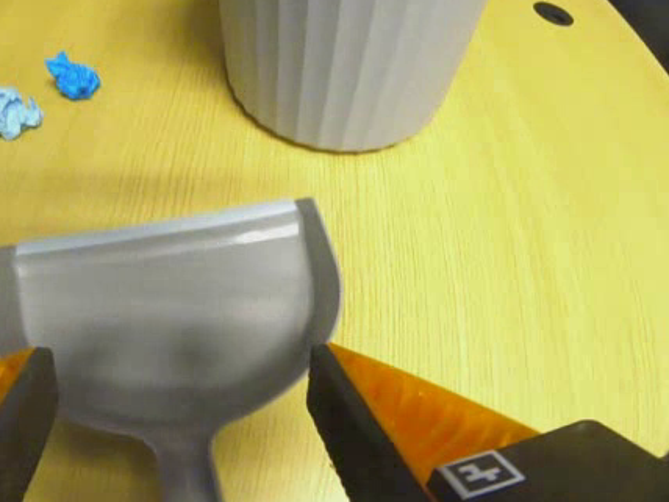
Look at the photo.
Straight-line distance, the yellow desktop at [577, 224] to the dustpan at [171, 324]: 28.7 centimeters.
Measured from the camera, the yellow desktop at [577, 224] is 34.2 centimeters away.
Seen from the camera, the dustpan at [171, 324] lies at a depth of 25.9 centimeters.
